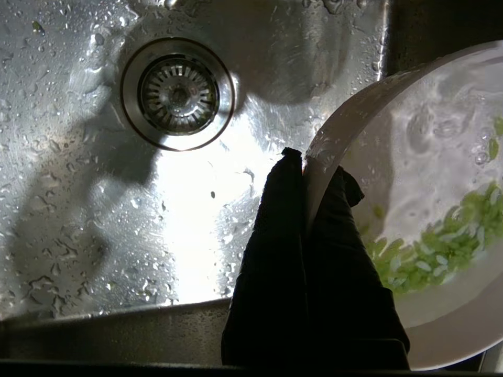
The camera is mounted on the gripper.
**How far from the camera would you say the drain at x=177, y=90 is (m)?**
The depth is 0.361 metres.

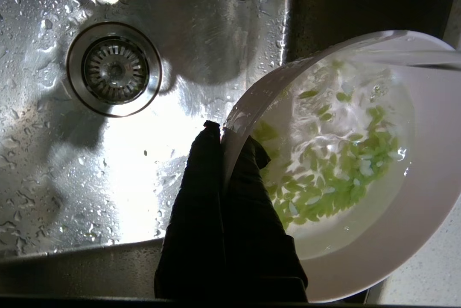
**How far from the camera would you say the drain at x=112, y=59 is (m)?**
The depth is 0.353 metres.

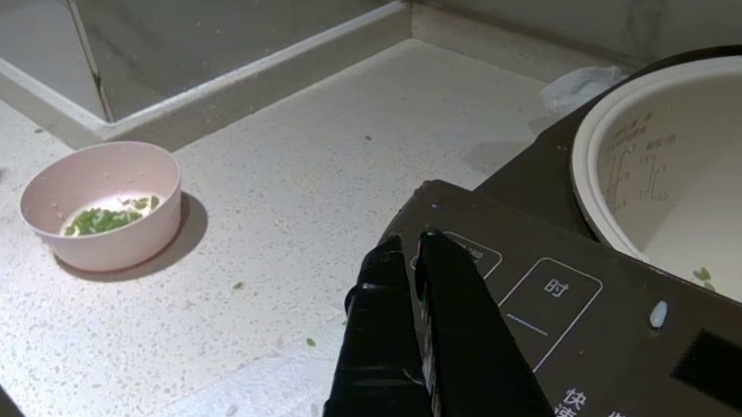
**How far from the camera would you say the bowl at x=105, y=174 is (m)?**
The depth is 0.519 metres.

